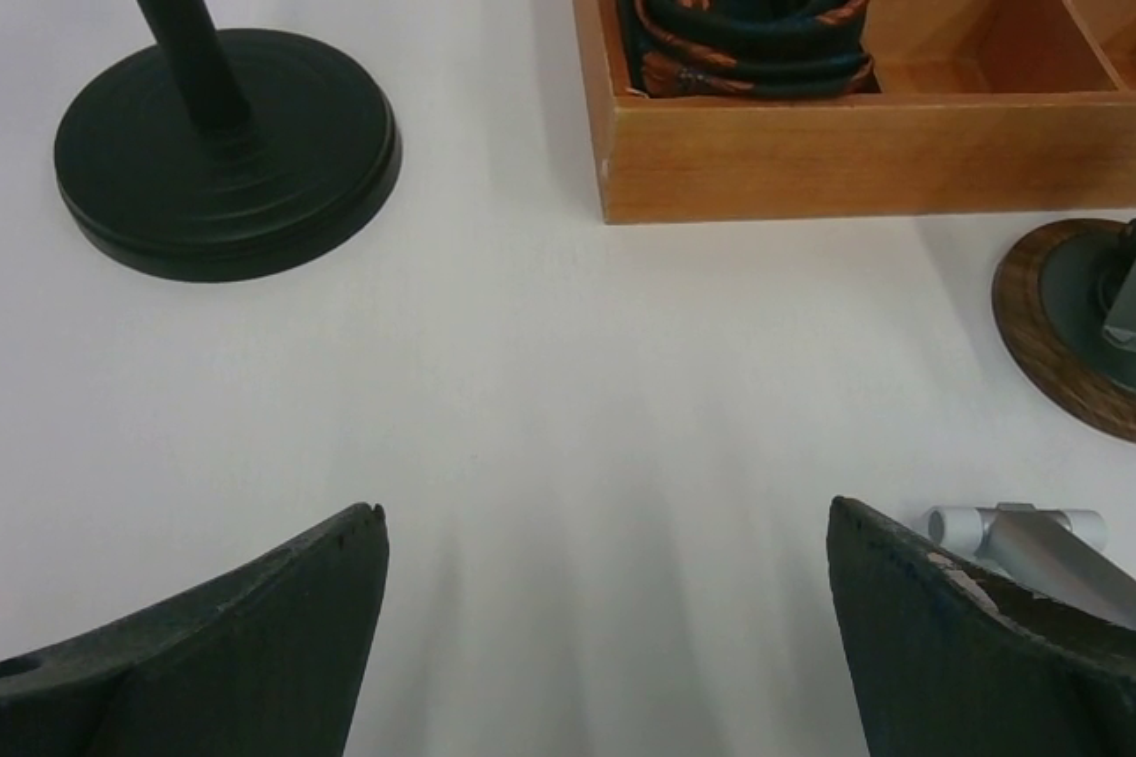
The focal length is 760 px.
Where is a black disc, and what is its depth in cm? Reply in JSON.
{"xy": [212, 206], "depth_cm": 24.4}
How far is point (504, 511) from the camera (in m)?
0.22
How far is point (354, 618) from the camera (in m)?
0.13
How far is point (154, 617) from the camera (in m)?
0.09
